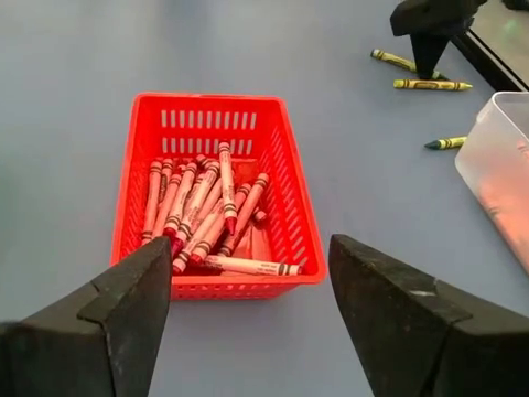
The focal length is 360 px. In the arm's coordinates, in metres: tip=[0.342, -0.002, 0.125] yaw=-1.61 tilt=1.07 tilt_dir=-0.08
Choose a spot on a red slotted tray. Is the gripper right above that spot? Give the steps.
Red slotted tray: pixel (208, 199)
Going straight down, the gripper lands at: (219, 375)
Error right in the image ≈ -0.009 m
Error up in the image ≈ 0.109 m
Image right, in the arm's axes = (cos(yaw), sin(yaw)) = (cos(-1.61), sin(-1.61)) = (-0.039, -0.999)
Image up, in the arm's axes = (-sin(yaw), cos(yaw)) = (0.999, -0.039)
Move = error right · image right + error up · image up = -0.009 · (-0.039, -0.999) + 0.109 · (0.999, -0.039) = (0.109, 0.005) m
New position = tip + move = (0.342, -0.002) + (0.109, 0.005) = (0.451, 0.003) m
Length of the move = √(0.109² + 0.005²) = 0.109 m
Lined up (within 0.02 m)? 0.109 ≥ 0.02, so no
